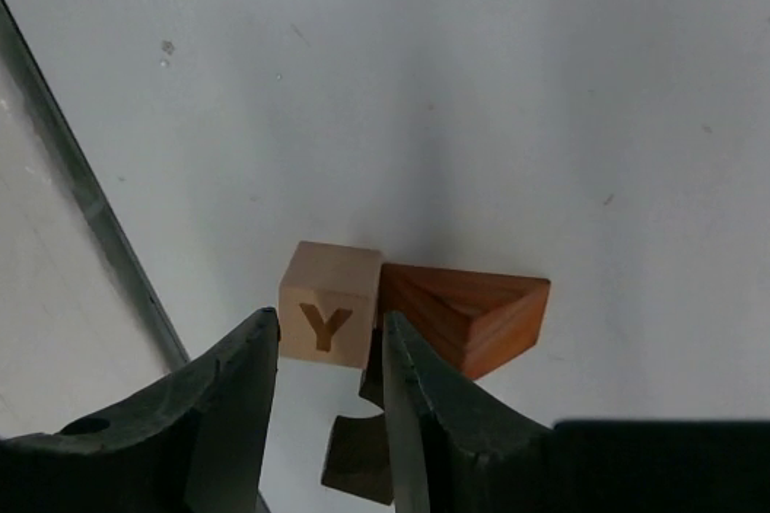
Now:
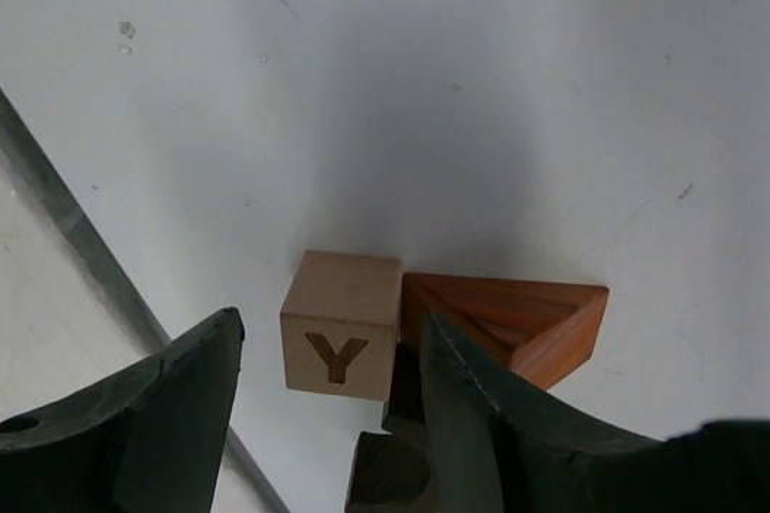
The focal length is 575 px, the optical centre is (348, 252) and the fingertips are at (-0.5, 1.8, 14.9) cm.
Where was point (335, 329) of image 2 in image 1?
[325, 300]
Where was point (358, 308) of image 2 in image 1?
[344, 284]
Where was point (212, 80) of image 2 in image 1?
[234, 93]
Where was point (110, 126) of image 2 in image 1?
[142, 126]
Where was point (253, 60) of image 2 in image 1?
[269, 78]
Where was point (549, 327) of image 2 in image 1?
[502, 305]
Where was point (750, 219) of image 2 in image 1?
[658, 224]
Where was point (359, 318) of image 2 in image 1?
[346, 291]
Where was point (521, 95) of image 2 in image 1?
[480, 115]
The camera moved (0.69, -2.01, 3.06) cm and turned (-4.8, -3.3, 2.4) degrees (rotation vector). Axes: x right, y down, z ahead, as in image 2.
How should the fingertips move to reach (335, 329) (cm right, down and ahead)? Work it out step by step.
Match in image 1: (325, 300)
Lens distortion: small
With the camera's turn undone = (325, 300) rotated by (4.8, 3.3, -2.4) degrees = (359, 252)
Shift in y = 252 − 329 = -77 px
Pixels from centre = 252 − 252 = 0 px
Depth = (focal length × move down − pixels from centre × move ahead) ÷ shift = (575 × (-2.01) − 0 × 3.06) ÷ (-77) = (-1155.75 − 0) ÷ (-77) = -1155.75 ÷ (-77) = 15.0 cm
Right of the camera = (x − centre x) × depth ÷ focal length = (335 − 348) × 15.0 ÷ 575 = -0.3 cm
Down from the camera = (y − centre y) × depth ÷ focal length = (329 − 252) × 15.0 ÷ 575 = 2.0 cm
Offset = (right, down, depth) − fingertips = (-0.3, 2.0, 15.0) − (-0.5, 1.8, 14.9) = (0.2, 0.2, 0.1) cm
Between the fingers? yes
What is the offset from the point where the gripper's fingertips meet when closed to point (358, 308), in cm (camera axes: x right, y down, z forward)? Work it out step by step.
Match in image 1: (344, 284)
Lens distortion: small
With the camera's turn undone = (344, 284) rotated by (4.8, 3.3, -2.4) degrees = (377, 235)
Shift in y = 235 − 308 = -73 px
Pixels from centre = 235 − 252 = -17 px
Depth = (focal length × move down − pixels from centre × move ahead) ÷ shift = (575 × (-2.01) − (-17) × 3.06) ÷ (-73) = (-1155.75 − (-52.02)) ÷ (-73) = -1103.73 ÷ (-73) = 15.1 cm
Right of the camera = (x − centre x) × depth ÷ focal length = (358 − 348) × 15.1 ÷ 575 = 0.3 cm
Down from the camera = (y − centre y) × depth ÷ focal length = (308 − 252) × 15.1 ÷ 575 = 1.5 cm
Offset = (right, down, depth) − fingertips = (0.3, 1.5, 15.1) − (-0.5, 1.8, 14.9) = (0.8, -0.3, 0.2) cm
Between the fingers? yes
